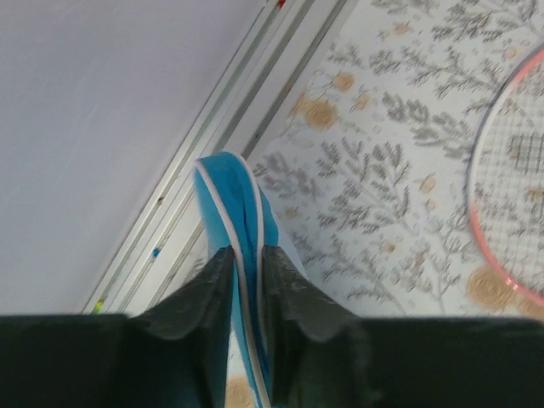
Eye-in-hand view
1. between the surface at (272, 34) and the surface at (36, 131) which is further from camera
The surface at (272, 34)
2. Compute the depth of the surface at (182, 269) in camera coordinates.
40.3cm
3. Is the surface at (376, 208) more distant from the camera than 20cm? True or false?
True
4. What is the distance between the camera and the surface at (377, 107)?
35.1cm
5. What's the distance between the surface at (36, 131) and the surface at (377, 107)?
28.6cm
